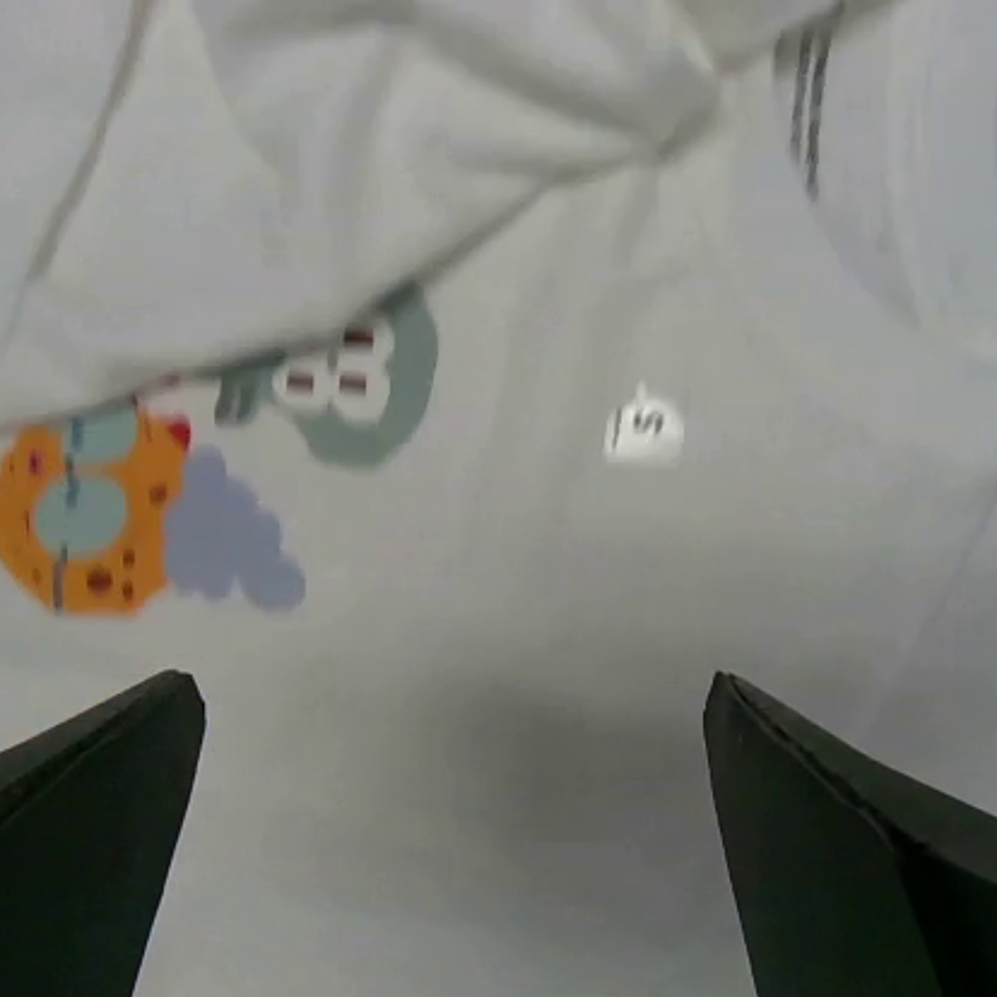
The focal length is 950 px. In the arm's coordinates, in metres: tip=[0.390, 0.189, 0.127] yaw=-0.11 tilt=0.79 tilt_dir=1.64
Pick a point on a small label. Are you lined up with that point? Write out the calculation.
Small label: pixel (641, 429)
Where the gripper would land if it went straight down: (543, 611)
Gap right in the image ~ 0.025 m
Gap up in the image ~ 0.047 m
Image right, in the arm's axes = (cos(yaw), sin(yaw)) = (cos(-0.11), sin(-0.11)) = (0.994, -0.110)
Image up, in the arm's axes = (-sin(yaw), cos(yaw)) = (0.110, 0.994)
Move = gap right * image right + gap up * image up = 0.025 * (0.994, -0.110) + 0.047 * (0.110, 0.994) = (0.030, 0.044) m
New position = tip + move = (0.390, 0.189) + (0.030, 0.044) = (0.420, 0.233) m
Distance to move = sqrt(0.030**2 + 0.044**2) = 0.053 m
Lined up (within 0.02 m)? 0.053 >= 0.02, so no
